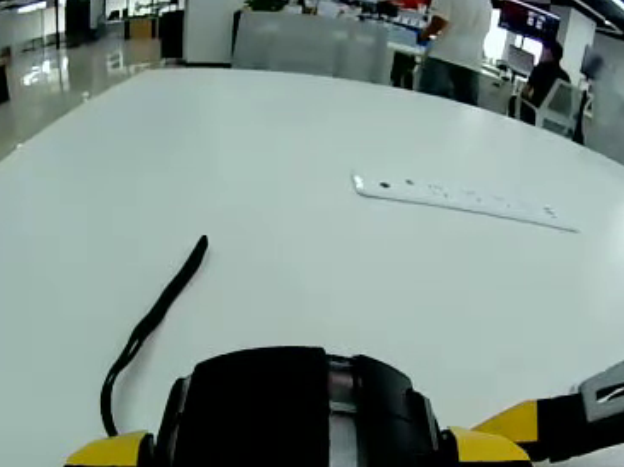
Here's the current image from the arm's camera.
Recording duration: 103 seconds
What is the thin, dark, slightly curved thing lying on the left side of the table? It looks like a black strap or cord.
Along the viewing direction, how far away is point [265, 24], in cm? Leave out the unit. 95.3
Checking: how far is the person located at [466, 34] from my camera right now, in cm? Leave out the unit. 229.7
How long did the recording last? The recording lasted 103 seconds.
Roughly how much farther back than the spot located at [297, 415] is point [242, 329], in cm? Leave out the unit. 12.6
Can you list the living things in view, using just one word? People
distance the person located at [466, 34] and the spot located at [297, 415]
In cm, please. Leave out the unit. 298.0
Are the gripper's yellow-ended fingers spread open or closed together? Spread open
